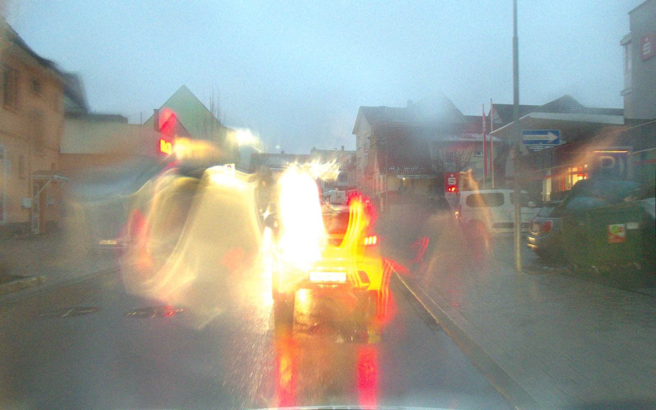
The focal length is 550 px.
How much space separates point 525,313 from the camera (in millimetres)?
7166

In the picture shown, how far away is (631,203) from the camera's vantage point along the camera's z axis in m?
10.1

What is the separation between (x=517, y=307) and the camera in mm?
7597

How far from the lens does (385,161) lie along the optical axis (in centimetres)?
5387

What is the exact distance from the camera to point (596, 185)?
1025 cm

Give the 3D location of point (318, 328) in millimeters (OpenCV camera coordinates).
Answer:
(-197, 1624, 7400)

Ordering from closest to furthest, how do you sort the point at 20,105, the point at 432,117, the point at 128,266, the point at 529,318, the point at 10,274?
1. the point at 529,318
2. the point at 10,274
3. the point at 128,266
4. the point at 20,105
5. the point at 432,117

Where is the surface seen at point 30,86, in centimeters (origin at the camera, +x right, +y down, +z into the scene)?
(-1248, -454, 2276)

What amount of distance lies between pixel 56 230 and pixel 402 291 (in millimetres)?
21995

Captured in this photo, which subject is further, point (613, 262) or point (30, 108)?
point (30, 108)

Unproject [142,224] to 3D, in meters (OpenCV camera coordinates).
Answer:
(-5.60, 0.63, 16.22)

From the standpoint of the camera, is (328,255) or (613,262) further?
(613,262)

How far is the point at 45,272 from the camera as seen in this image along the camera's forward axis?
1206cm

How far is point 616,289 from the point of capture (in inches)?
336

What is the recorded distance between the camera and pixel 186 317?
7149 mm

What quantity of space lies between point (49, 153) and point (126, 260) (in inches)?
504

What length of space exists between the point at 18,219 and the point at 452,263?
57.3 feet

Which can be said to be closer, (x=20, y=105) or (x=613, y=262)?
(x=613, y=262)

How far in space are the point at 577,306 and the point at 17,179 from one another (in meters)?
21.1

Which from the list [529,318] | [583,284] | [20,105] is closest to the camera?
[529,318]

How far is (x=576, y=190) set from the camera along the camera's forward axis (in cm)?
1067

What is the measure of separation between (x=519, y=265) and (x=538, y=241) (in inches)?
79.0

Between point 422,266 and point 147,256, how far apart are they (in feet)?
25.6
